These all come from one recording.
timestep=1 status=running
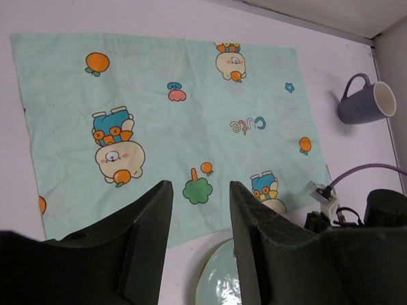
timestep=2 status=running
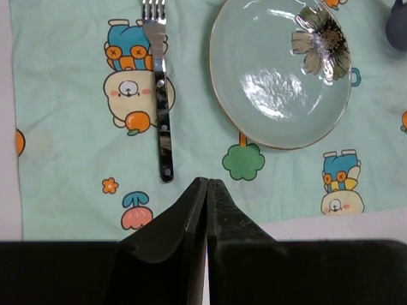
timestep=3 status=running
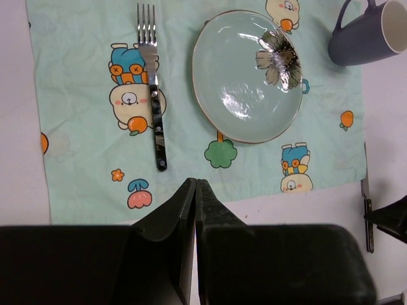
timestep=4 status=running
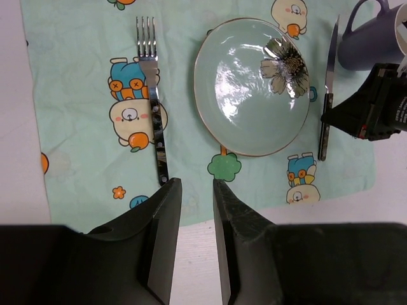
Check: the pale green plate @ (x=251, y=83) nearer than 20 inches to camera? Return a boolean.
True
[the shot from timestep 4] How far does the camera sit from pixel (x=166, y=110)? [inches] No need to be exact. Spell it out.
Thirteen inches.
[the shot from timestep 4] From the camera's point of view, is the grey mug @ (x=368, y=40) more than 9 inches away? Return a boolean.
True
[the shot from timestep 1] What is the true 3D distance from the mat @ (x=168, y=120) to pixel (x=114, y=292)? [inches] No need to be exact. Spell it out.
Sixteen inches.
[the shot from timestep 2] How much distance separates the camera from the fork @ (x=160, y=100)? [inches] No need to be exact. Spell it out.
Fourteen inches.
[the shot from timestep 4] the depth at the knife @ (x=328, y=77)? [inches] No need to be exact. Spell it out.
Seventeen inches.
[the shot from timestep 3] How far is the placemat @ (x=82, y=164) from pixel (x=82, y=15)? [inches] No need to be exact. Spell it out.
Seven inches.
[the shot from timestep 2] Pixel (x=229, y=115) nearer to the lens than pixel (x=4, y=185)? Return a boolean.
False
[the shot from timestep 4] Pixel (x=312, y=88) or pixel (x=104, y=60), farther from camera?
Pixel (x=312, y=88).
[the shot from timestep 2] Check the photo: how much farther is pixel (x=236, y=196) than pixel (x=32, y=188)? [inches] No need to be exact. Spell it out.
Three inches.
